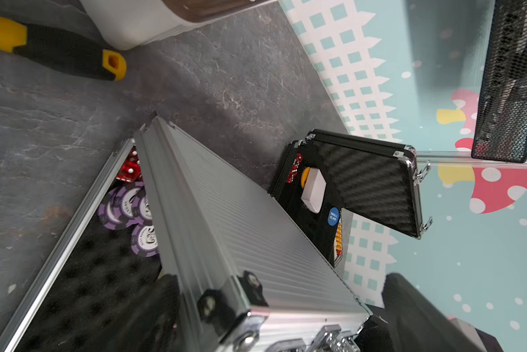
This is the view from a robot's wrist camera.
fingers to the yellow-and-black tool handle at (x=45, y=45) forward along the gripper's axis = 4.9 inches
TCP aim correction toward the yellow-and-black tool handle at (x=45, y=45) = 7.0 inches to the left / 3.3 inches up
